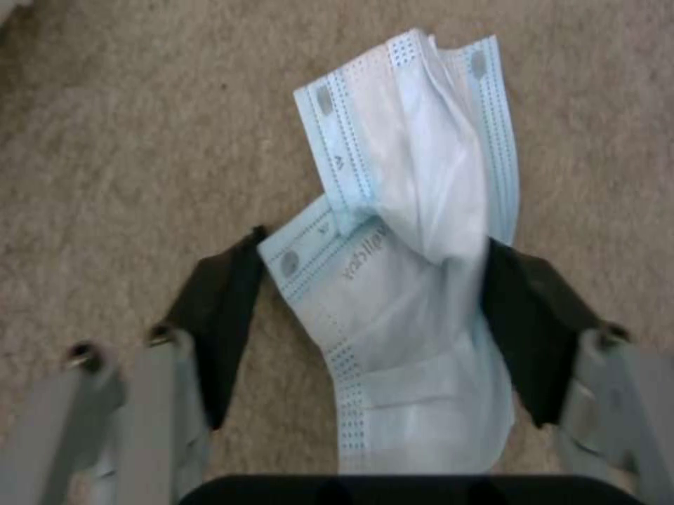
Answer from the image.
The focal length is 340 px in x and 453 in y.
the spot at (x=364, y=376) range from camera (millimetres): 124
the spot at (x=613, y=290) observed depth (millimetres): 140
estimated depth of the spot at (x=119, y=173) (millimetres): 129
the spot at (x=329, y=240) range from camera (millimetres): 129
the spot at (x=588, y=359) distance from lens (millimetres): 76
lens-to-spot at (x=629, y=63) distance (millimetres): 160
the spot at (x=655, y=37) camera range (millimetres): 163
